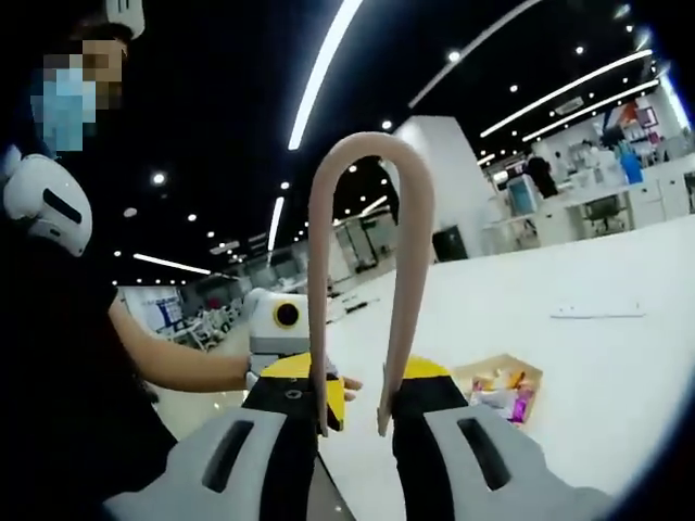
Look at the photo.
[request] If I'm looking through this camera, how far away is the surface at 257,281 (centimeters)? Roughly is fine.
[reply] 631 cm.
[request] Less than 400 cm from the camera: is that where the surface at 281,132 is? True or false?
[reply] True
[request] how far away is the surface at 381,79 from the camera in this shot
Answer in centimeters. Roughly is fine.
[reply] It's about 224 cm away.
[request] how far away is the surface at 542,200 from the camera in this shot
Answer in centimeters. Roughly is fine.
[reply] It's 206 cm away.
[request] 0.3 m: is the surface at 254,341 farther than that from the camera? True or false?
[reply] False
